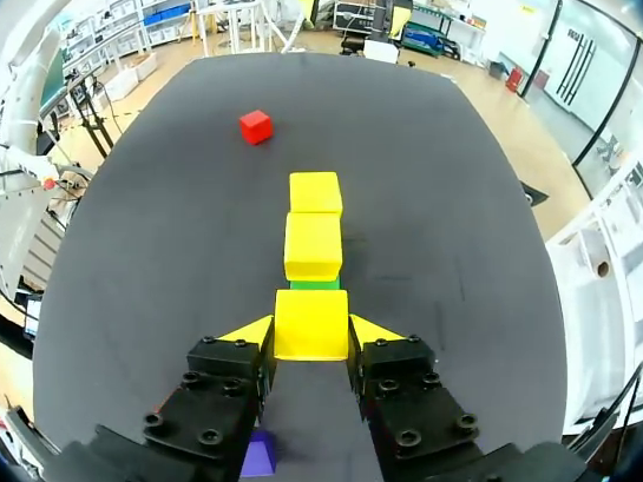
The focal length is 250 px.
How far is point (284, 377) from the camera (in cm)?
16.8
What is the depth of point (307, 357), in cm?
10.0
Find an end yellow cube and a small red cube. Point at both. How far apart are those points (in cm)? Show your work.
End yellow cube: pixel (314, 190), depth ≈ 14.9 cm
Small red cube: pixel (256, 125), depth ≈ 27.8 cm
Difference in the image plane ≈ 12.6 cm
Depth difference = 27.8 - 14.9 = 12.9 cm
Straight-line distance = √(difference in the image plane² + depth difference²) = √(12.6² + 12.9²) = 18.0 cm
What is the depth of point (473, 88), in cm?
235.5
